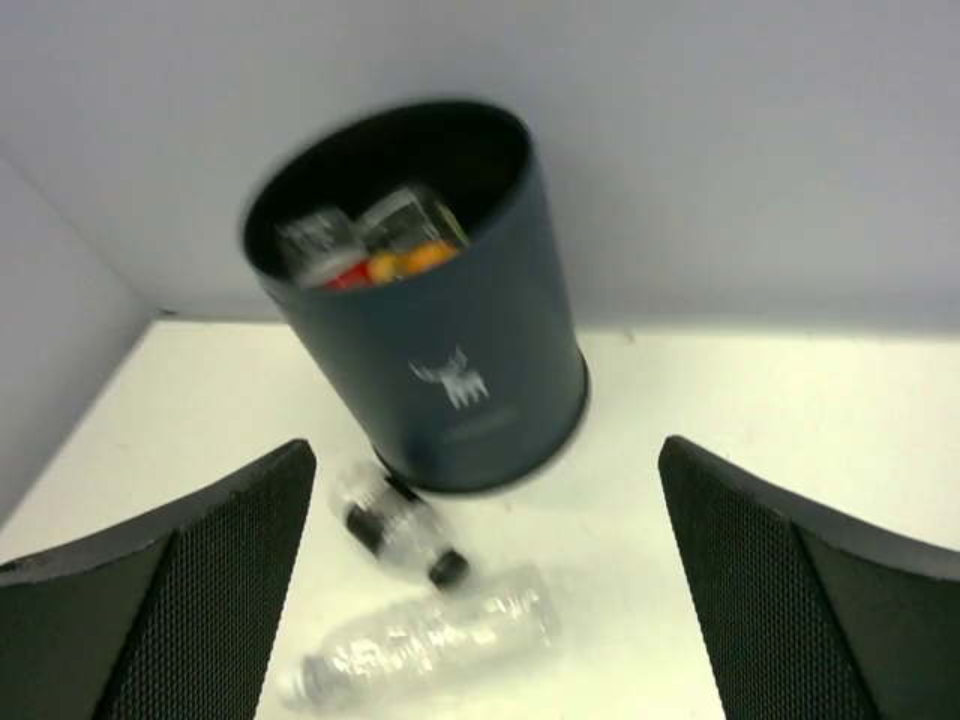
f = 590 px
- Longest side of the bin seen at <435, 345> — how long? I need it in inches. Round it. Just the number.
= 13
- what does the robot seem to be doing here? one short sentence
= It looks like it's clearing plastic bottles off the table into the bin.
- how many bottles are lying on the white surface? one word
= two
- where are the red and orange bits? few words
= inside the dark bin
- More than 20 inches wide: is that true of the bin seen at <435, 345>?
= nope
